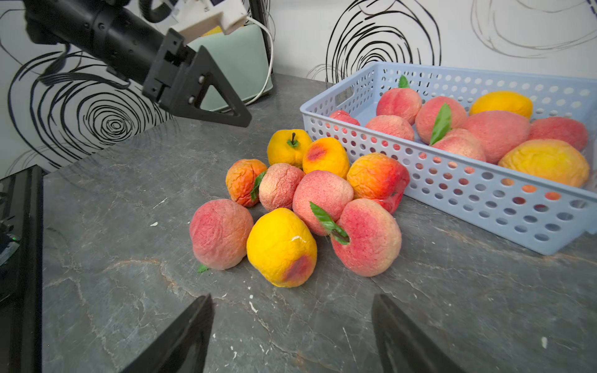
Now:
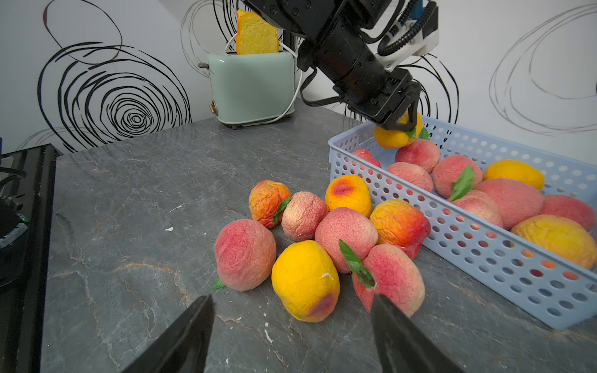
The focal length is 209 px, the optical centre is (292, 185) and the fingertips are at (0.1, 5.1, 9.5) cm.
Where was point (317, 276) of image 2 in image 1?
[287, 240]
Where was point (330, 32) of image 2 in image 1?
out of view
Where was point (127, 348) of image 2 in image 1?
[120, 339]
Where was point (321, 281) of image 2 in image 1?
[291, 245]
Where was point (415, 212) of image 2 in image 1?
[389, 162]
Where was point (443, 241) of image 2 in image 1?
[425, 187]
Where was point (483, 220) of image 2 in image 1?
[461, 157]
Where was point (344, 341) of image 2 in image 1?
[327, 300]
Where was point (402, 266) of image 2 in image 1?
[373, 216]
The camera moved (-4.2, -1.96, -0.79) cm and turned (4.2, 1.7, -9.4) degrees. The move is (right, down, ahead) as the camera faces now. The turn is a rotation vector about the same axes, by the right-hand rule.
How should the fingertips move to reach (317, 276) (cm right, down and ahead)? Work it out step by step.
Same point in image 1: (287, 240)
Lens distortion: small
Without the rotation = (287, 240) rotated by (-4.2, -1.7, 9.4) degrees = (270, 255)
Parallax in x = 270 − 317 = -47 px
Pixels from centre = 270 − 292 = -22 px
Depth = (focal length × move right − pixels from centre × move ahead) / parallax = (209 × (-4.2) − (-22) × (-0.79)) / (-47) = (-877.8 − 17.38) / (-47) = -895.18 / (-47) = 19.0 cm
Right of the camera ≈ 2.3 cm
Down from the camera ≈ 7.7 cm
Offset = (right, down, depth) − fingertips = (2.3, 7.7, 19.0) − (0.1, 5.1, 9.5) = (2.2, 2.6, 9.5) cm
Would the fingertips close on that exact spot? no
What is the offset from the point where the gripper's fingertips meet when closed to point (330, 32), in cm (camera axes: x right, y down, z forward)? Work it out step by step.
Same point in image 1: out of view, so can't triangulate
Estimated depth ≈ 23.1 cm
Right of the camera ≈ 4.3 cm
Down from the camera ≈ -15.8 cm
Offset = (right, down, depth) − fingertips = (4.3, -15.8, 23.1) − (0.1, 5.1, 9.5) = (4.2, -20.9, 13.6) cm
Would the fingertips close on that exact spot? no
